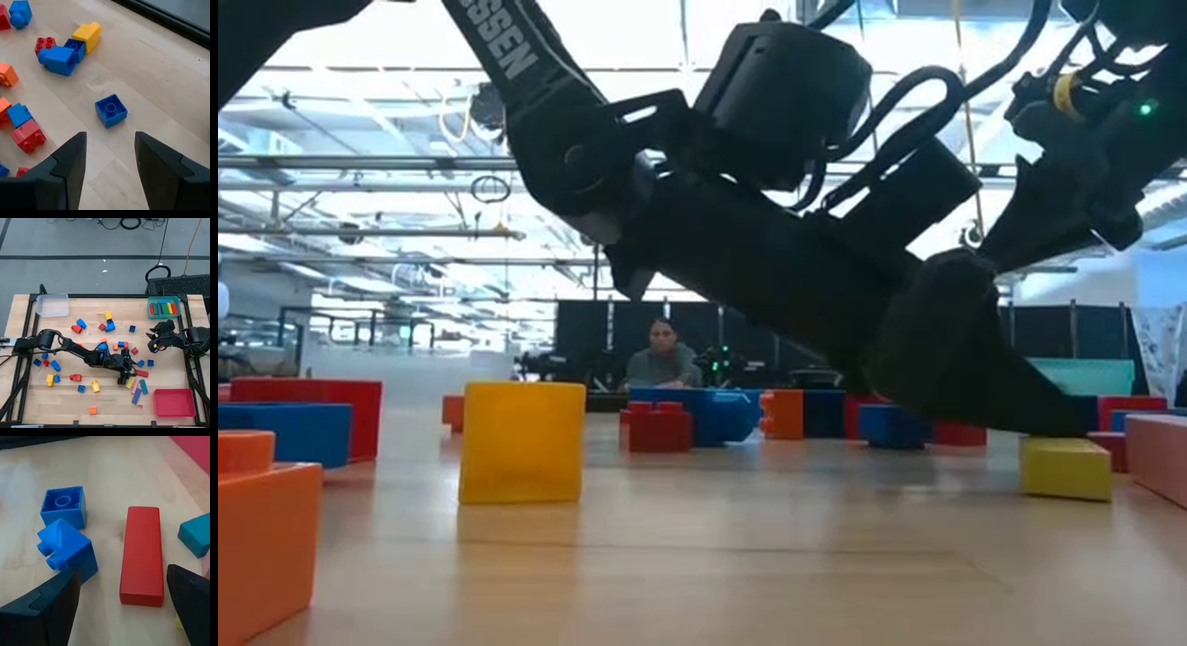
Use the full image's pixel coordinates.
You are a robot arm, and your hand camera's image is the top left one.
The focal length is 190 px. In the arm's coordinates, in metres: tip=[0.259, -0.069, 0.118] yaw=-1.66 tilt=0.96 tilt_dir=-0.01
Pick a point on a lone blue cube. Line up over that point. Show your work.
Lone blue cube: at (110, 109)
Spot straight below the gripper: (115, 185)
Gap right in the picture: about 0.001 m
Gap up in the picture: about 0.091 m
Picture right, in the arm's axes = (cos(yaw), sin(yaw)) = (cos(-1.66), sin(-1.66)) = (-0.089, -0.996)
Picture up, in the arm's axes = (-sin(yaw), cos(yaw)) = (0.996, -0.089)
Move = gap right * picture right + gap up * picture up = 0.001 * (-0.089, -0.996) + 0.091 * (0.996, -0.089) = (0.091, -0.009) m
Goal = tip + move = (0.259, -0.069) + (0.091, -0.009) = (0.350, -0.078) m
Length of the move = sqrt(0.091^2 + (-0.009)^2) = 0.091 m
Lined up before moving (within 0.02 m)? 0.091 >= 0.02, so no
